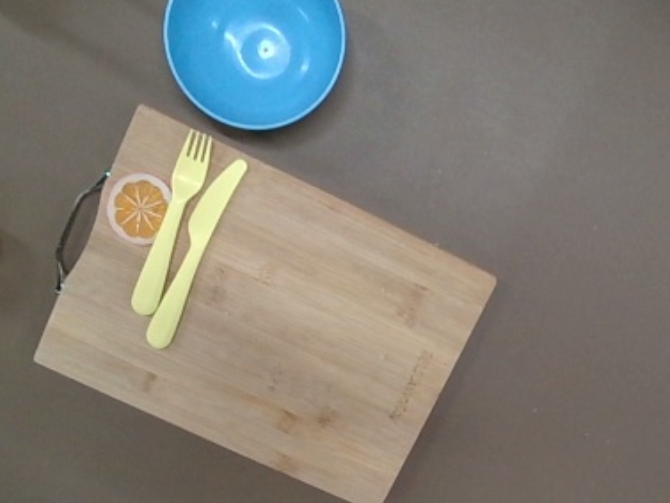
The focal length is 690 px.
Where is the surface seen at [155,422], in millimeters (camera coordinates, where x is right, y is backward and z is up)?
(-158, -608, -151)

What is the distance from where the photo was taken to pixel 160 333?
587 millimetres

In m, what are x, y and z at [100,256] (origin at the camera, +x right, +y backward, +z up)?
(-0.194, -0.586, -0.006)

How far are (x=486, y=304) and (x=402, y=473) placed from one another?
171mm

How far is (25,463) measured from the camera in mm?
615

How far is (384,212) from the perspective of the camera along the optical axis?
59.2 cm

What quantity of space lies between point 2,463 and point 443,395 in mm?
397

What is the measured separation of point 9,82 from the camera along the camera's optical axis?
23.21 inches

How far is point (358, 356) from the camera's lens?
588 millimetres

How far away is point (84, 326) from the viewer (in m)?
0.592

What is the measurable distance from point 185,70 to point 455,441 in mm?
385

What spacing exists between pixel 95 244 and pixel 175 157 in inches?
3.89

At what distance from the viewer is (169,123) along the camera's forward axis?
57.7 cm

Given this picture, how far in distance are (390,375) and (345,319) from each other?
63 millimetres

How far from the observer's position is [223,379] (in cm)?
59.3

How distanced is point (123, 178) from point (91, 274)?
85 millimetres

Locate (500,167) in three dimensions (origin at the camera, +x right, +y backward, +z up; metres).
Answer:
(0.141, -0.587, 0.070)

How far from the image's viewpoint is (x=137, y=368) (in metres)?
0.594
